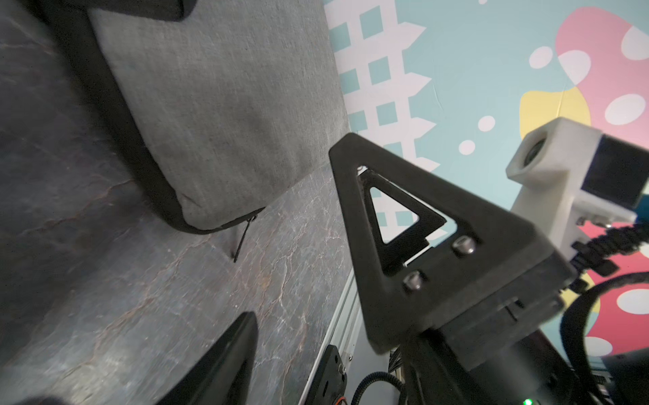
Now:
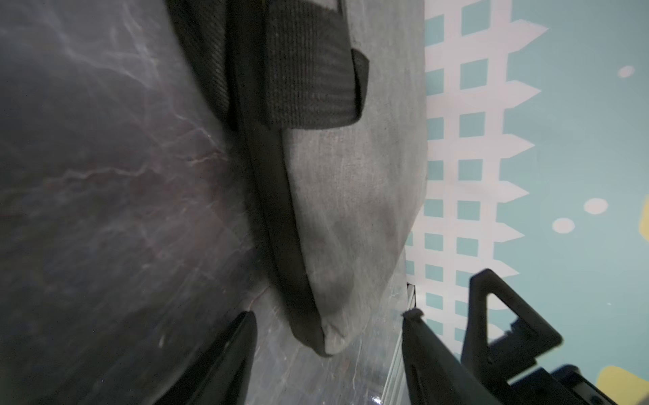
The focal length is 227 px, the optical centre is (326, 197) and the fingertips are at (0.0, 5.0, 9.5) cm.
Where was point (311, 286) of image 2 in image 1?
[154, 159]
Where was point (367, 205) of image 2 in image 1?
[230, 110]
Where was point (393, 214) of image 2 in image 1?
[271, 127]
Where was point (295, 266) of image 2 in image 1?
[135, 142]
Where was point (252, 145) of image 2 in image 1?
[59, 28]
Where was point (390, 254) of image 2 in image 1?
[277, 166]
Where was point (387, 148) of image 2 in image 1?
[252, 67]
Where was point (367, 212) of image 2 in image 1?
[232, 117]
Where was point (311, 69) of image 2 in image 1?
out of view
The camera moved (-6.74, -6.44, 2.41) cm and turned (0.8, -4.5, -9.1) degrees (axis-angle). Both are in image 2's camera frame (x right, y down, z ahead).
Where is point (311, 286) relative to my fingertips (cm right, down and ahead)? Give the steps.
Match in image 1: (154, 159)
Lens distortion: small
Corrected for the turn = (154, 159) rotated by (-0.8, 4.5, 9.1) degrees = (188, 140)
Shift in y = 140 - 286 = -146 px
Pixels from centre = 140 - 197 = -57 px
Depth = (focal length * move down - pixels from centre * move ahead) / shift = (227 * (-6.44) - (-57) * 2.41) / (-146) = (-1461.88 - (-137.37)) / (-146) = -1324.51 / (-146) = 9.1 cm
Right of the camera ~ -0.6 cm
Down from the camera ~ 3.3 cm
From the fingertips = (right, down, depth) - fingertips = (-0.6, 3.3, 9.1) - (0.0, 5.0, 9.5) = (-0.6, -1.7, -0.4) cm
If I closed now, would that point be between the fingertips? maybe
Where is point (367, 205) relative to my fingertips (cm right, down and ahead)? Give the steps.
Match in image 1: (230, 110)
Lens distortion: small
Corrected for the turn = (230, 110) rotated by (-0.8, 4.5, 9.1) degrees = (265, 104)
Shift in x = 265 - 367 = -102 px
Pixels from centre = 265 - 326 = -61 px
Depth = (focal length * move right - pixels from centre * move ahead) / shift = (227 * (-6.74) - (-61) * 2.41) / (-102) = (-1529.98 - (-147.01)) / (-102) = -1382.97 / (-102) = 13.6 cm
Right of the camera = (x - centre x) * depth / focal length = (367 - 326) * 13.6 / 227 = 2.5 cm
Down from the camera = (y - centre y) * depth / focal length = (205 - 197) * 13.6 / 227 = 0.5 cm
From the fingertips = (right, down, depth) - fingertips = (2.5, 0.5, 13.6) - (0.0, 5.0, 9.5) = (2.5, -4.5, 4.1) cm
If I closed now, would that point be between the fingertips? no
